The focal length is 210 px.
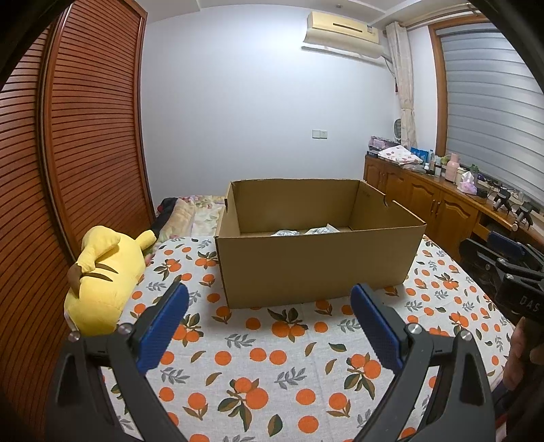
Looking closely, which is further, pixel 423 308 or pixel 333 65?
pixel 333 65

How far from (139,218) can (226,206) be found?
956mm

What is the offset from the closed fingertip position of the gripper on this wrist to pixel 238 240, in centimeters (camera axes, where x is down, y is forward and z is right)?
(-2.0, 9.6, -3.5)

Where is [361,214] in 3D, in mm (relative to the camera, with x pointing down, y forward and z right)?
(-27, 444, 208)

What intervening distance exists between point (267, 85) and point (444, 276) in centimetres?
206.9

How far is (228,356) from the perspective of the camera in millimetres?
214

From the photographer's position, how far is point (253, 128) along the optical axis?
1902 mm

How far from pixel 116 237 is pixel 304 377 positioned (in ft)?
1.944

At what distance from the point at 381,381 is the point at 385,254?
0.175 metres

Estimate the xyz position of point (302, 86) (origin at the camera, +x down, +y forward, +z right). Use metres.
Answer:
(-1.404, 1.743, 0.321)

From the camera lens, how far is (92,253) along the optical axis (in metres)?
0.414

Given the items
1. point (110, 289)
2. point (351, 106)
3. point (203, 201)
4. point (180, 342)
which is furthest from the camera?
point (351, 106)

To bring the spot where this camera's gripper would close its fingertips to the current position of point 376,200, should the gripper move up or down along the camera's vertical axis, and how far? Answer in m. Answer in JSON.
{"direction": "up", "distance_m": 0.087}

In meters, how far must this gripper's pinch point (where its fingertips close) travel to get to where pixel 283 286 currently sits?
0.147

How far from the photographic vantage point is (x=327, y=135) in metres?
2.017

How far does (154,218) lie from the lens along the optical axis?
1.204 m

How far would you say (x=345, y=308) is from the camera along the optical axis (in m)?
0.279

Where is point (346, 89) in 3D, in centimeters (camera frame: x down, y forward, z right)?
(-146.3, 177.9, 81.4)

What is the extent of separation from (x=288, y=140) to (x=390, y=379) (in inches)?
83.44

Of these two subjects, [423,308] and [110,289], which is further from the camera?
[110,289]

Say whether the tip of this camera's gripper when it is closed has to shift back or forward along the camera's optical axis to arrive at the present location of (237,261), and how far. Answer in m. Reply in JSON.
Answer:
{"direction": "forward", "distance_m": 0.111}

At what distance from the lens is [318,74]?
169.3 centimetres

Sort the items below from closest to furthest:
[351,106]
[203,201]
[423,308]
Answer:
[423,308]
[203,201]
[351,106]

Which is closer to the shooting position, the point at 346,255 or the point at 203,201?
the point at 346,255

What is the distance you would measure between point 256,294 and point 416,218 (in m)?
0.272

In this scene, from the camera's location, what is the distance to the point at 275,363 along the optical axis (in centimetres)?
20.7

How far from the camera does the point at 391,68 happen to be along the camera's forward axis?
1621mm
